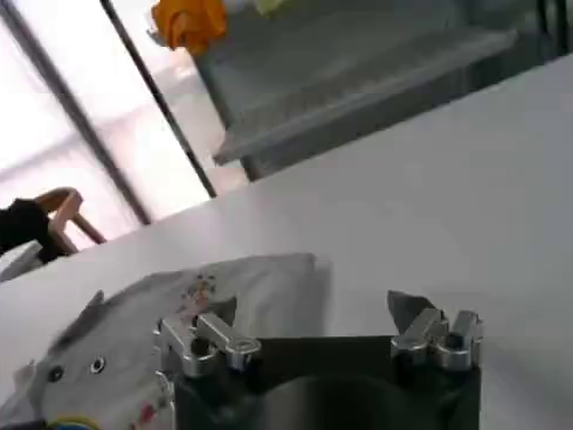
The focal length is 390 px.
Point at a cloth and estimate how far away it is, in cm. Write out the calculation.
Location: (190, 20)
Edge pixels: (157, 28), (226, 28)
Size in pixels = 226 − 157 = 69 px
Actual size ≈ 18.7 cm
Depth = focal length × actual size / size in pixels = 390 × 18.7 / 69 = 105.7 cm
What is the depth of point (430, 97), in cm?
142.0
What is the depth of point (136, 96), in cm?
169.8
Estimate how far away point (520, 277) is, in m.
0.259
